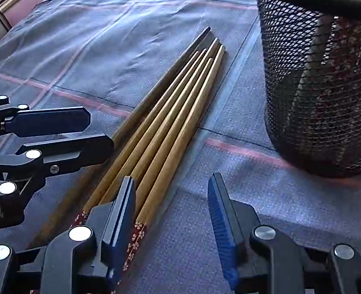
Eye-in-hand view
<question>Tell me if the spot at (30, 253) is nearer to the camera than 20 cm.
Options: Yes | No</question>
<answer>Yes</answer>
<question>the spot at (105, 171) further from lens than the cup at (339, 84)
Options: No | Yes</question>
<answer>Yes</answer>
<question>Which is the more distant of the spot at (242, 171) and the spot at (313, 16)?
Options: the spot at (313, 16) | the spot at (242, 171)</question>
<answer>the spot at (242, 171)</answer>
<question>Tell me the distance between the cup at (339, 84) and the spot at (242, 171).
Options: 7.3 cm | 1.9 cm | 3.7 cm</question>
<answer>7.3 cm</answer>
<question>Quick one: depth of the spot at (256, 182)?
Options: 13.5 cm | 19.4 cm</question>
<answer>13.5 cm</answer>
